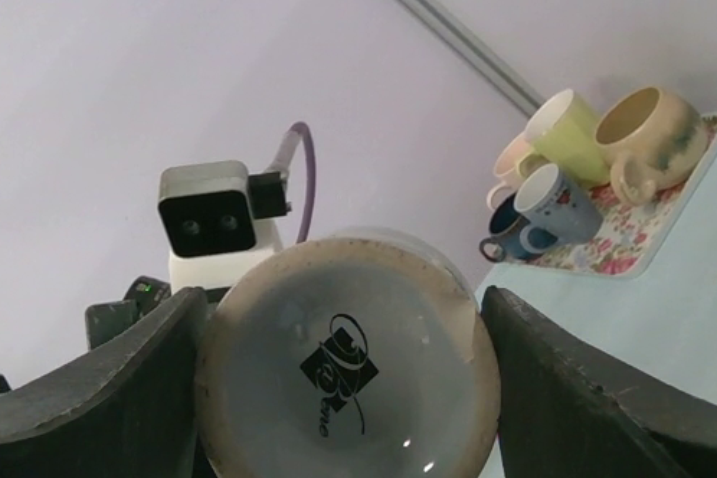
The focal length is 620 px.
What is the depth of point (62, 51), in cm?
81.2
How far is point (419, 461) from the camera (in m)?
0.121
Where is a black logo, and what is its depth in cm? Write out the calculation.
Position in the image: (340, 370)
Edges: (314, 384), (375, 367)
Span in pixels = sqrt((375 - 314)**2 + (384 - 367)**2) = 63 px
Real span ~ 1.3 cm
Depth = focal length * real span / span in pixels = 620 * 1.3 / 63 = 12.8 cm
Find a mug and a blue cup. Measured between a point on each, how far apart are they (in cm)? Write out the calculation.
Mug: pixel (650, 134), depth ~ 61.9 cm
Blue cup: pixel (519, 241), depth ~ 77.7 cm
Offset across the image ~ 14.2 cm
Depth offset = 77.7 - 61.9 = 15.8 cm
Distance = sqrt(offset across the image**2 + depth offset**2) = sqrt(14.2**2 + 15.8**2) = 21.2 cm
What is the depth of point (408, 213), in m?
0.938
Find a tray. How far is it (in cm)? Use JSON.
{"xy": [615, 256], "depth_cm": 66.3}
